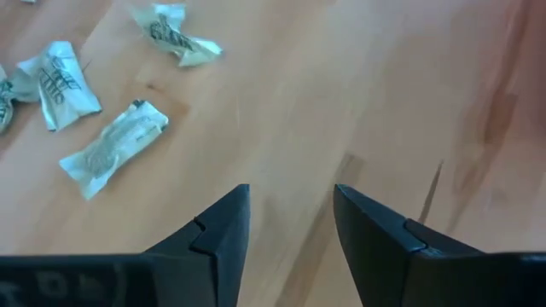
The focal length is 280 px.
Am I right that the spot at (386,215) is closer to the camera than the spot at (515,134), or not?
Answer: yes
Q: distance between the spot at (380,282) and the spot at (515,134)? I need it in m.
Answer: Best guess: 0.118 meters.
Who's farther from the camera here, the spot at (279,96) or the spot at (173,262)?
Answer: That's the spot at (279,96).
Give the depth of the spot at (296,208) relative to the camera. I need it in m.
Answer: Close to 0.137 meters.
